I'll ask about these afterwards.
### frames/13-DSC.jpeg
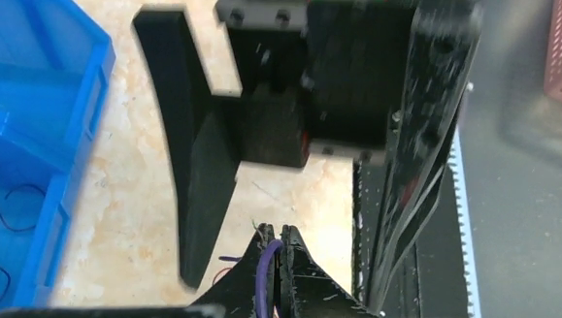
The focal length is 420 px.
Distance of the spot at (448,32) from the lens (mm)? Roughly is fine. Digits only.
136

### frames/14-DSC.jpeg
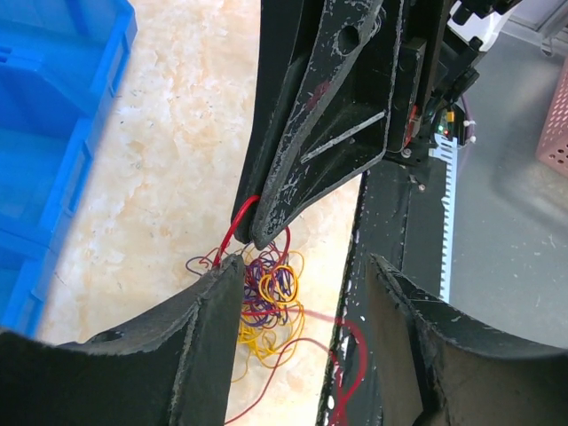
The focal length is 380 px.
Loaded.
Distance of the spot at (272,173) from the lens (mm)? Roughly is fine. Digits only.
139

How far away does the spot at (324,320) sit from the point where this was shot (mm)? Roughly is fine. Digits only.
425

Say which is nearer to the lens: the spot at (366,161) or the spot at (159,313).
spot at (159,313)

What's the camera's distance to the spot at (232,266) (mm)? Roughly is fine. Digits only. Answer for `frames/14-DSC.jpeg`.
129

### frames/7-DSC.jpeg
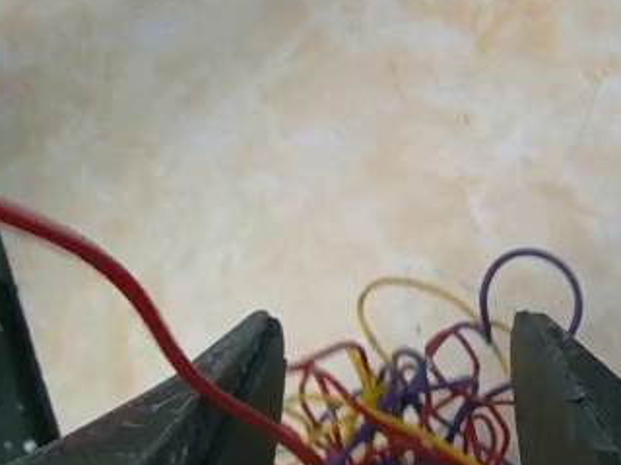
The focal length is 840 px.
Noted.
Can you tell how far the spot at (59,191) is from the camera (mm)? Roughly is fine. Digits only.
353

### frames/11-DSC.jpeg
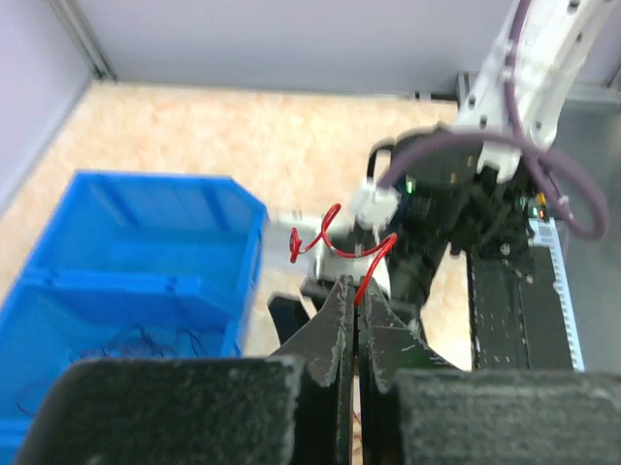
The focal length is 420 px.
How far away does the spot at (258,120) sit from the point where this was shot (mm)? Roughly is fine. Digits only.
764

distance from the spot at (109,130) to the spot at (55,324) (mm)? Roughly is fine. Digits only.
393

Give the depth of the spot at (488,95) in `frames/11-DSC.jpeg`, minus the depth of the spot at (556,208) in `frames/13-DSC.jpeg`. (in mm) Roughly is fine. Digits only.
-181

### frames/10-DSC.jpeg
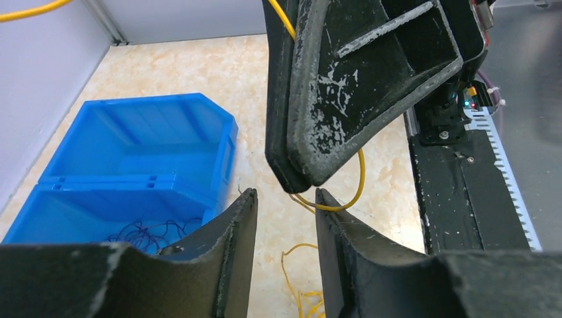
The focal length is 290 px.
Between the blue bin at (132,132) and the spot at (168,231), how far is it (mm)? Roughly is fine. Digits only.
202

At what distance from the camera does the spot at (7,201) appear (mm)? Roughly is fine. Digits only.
525

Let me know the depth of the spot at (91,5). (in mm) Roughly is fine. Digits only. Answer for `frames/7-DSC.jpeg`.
409

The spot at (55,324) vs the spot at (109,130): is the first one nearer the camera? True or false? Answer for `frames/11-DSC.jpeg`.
True

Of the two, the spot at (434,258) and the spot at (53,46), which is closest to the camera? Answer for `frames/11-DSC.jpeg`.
spot at (434,258)

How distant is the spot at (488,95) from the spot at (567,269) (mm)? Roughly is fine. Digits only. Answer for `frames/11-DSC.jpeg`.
355

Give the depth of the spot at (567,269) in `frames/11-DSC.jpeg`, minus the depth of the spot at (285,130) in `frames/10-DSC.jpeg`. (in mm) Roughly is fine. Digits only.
475

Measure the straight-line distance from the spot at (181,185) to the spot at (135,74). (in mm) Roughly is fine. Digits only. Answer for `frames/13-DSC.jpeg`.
358

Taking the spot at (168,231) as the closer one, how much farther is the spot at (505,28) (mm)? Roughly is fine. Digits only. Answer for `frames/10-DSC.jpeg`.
137

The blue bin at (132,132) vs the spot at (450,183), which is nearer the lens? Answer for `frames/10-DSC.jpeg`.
spot at (450,183)

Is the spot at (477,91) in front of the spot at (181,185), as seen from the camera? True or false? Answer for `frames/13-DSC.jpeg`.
False

